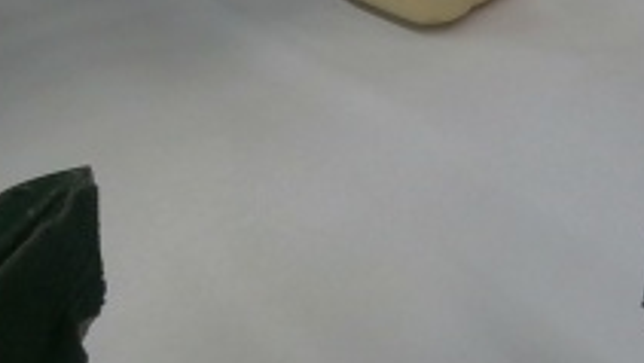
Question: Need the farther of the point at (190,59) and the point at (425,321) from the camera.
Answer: The point at (190,59) is the farther one.

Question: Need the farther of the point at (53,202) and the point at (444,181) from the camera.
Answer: The point at (444,181) is the farther one.

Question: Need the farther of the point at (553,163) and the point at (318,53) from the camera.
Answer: The point at (318,53) is the farther one.

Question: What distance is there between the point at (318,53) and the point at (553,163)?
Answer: Best guess: 12.1 cm.

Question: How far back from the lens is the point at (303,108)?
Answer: It's 28.6 cm away.

